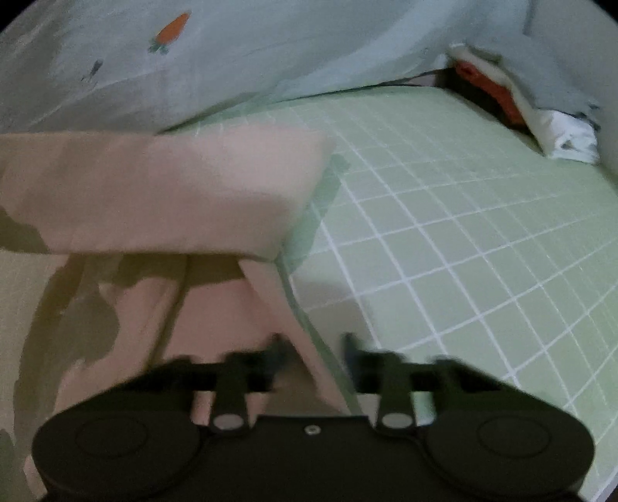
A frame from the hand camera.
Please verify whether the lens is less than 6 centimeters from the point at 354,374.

No

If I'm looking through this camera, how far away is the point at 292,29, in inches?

12.2 inches

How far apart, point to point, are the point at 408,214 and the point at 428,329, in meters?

0.110 meters

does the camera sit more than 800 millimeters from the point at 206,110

No

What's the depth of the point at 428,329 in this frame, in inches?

6.7 inches

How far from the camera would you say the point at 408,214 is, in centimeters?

23.7 centimeters

